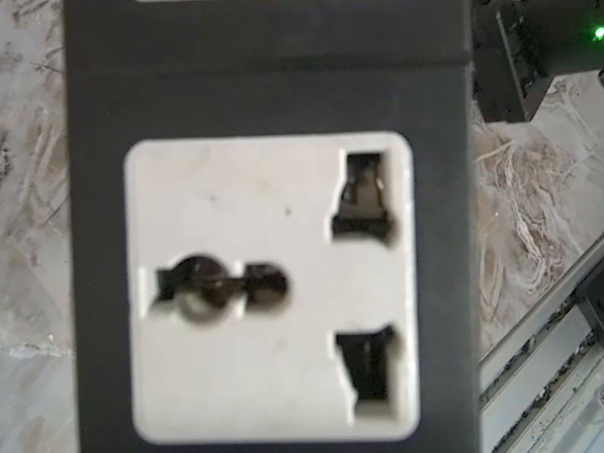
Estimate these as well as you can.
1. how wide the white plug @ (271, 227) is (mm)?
31
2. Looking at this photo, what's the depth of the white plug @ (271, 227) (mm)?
66
